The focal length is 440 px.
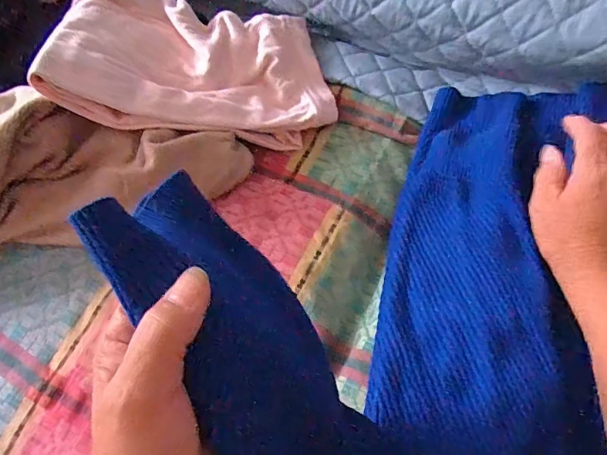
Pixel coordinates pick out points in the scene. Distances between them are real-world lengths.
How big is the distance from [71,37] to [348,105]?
11.83 inches

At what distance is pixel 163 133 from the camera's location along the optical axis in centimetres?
45.1

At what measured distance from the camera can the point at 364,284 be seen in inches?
17.46

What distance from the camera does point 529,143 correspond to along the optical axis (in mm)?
446

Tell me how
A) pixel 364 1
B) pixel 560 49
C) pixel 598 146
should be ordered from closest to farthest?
pixel 598 146 < pixel 560 49 < pixel 364 1

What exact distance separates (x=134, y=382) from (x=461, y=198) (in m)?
0.366

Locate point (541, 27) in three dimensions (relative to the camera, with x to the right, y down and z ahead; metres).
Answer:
(0.224, -0.188, 0.432)

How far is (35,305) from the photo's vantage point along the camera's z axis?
42.5cm

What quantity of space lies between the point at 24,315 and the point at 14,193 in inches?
4.87

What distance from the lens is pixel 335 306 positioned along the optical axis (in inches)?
16.62

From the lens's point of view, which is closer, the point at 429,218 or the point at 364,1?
the point at 429,218

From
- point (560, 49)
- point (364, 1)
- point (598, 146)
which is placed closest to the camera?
point (598, 146)

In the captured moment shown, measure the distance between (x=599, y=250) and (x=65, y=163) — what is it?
0.491 m

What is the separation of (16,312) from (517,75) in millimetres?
585

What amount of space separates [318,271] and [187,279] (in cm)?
25.3

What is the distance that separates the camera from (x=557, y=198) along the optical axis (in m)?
0.372

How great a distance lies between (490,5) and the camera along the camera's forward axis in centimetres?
44.6

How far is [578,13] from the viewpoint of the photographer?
416 millimetres

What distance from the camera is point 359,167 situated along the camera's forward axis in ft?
1.656

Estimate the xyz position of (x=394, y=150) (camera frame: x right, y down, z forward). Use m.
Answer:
(0.105, -0.088, 0.515)

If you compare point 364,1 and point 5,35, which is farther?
point 5,35

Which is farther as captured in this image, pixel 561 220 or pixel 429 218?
pixel 429 218

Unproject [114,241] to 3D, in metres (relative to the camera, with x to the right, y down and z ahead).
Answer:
(-0.085, 0.007, 0.196)
